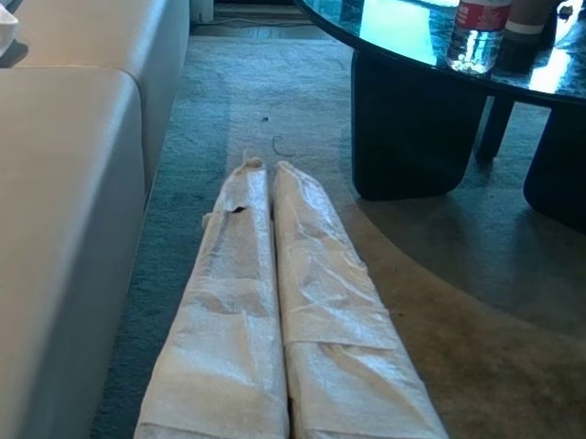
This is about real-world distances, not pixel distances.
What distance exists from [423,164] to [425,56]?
0.449m

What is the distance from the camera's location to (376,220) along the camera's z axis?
130.5 cm

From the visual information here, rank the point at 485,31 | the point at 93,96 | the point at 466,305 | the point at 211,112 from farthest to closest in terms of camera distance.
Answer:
1. the point at 211,112
2. the point at 466,305
3. the point at 485,31
4. the point at 93,96

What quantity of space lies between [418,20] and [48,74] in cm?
58.8

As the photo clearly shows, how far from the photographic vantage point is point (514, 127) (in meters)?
1.632

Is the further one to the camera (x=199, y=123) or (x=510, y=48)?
(x=199, y=123)

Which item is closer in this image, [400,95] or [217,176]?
[400,95]

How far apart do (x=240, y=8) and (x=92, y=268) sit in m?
1.888

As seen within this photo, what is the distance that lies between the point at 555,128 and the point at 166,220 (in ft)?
2.579

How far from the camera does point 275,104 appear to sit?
5.558ft

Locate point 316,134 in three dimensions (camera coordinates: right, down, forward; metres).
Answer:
(0.052, -0.213, 1.576)

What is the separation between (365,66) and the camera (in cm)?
116.2

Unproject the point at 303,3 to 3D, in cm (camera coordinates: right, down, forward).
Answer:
(1.5, -37.4, 107.5)

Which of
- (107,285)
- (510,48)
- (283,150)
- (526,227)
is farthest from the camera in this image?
(283,150)

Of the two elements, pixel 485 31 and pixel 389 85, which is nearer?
pixel 485 31

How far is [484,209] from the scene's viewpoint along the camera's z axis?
4.506 ft

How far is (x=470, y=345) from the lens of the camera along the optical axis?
1058mm

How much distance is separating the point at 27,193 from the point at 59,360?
0.179 m

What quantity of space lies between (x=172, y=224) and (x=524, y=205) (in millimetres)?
753

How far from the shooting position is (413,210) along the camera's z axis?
134.7 centimetres

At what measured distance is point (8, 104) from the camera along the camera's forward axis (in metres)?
0.698

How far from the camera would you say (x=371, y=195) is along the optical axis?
1.353m

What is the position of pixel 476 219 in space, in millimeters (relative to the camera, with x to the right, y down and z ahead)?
(373, 2, 1339)
